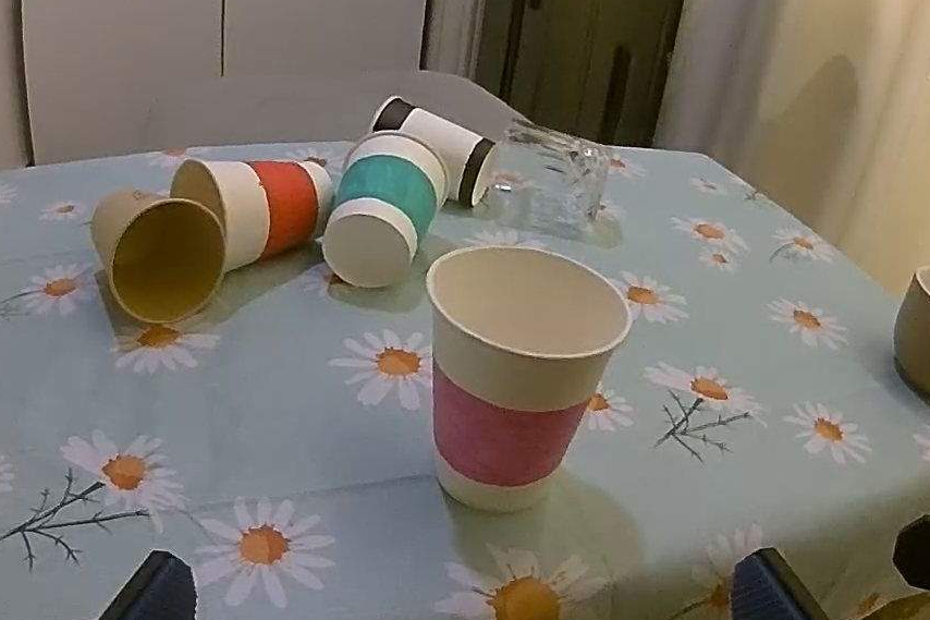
**Can you estimate how long the paper cup located at x=527, y=327 is? In millimetres, please.**
I'd put the paper cup located at x=527, y=327 at 103 millimeters.

**How wide is the paper cup located at x=527, y=327, so I know how far to open the claw? In millimetres, please.**
I'd put it at 60 millimeters.

